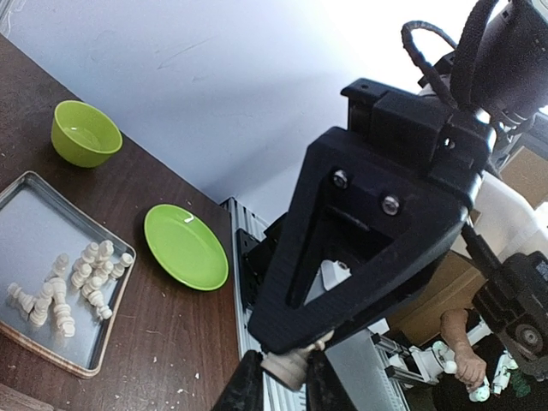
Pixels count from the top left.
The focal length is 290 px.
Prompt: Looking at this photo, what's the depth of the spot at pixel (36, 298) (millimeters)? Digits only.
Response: 176

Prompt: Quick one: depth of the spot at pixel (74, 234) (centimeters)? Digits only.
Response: 26.7

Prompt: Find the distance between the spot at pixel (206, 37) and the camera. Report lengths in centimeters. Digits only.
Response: 47.3

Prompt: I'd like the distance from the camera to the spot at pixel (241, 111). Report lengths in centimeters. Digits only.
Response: 57.4

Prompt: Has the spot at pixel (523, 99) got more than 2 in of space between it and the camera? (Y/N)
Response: Y

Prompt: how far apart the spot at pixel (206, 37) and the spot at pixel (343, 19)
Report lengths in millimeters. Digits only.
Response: 280

